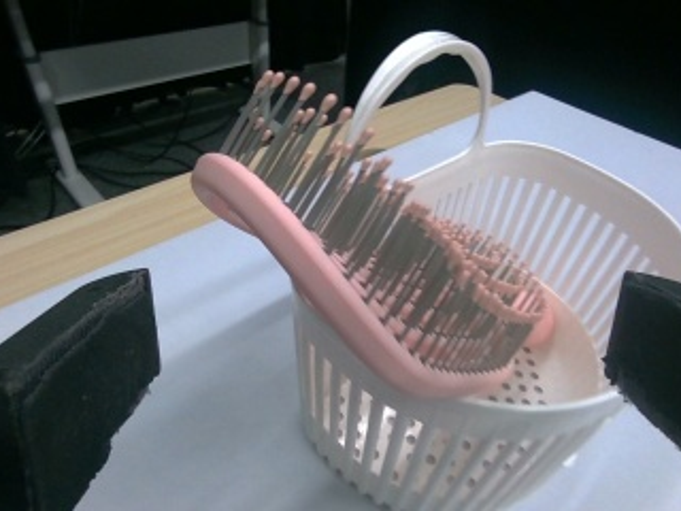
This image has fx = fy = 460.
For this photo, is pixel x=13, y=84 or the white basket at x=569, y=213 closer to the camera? the white basket at x=569, y=213
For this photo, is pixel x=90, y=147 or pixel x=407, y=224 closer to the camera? pixel x=407, y=224
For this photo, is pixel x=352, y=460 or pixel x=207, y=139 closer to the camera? pixel x=352, y=460
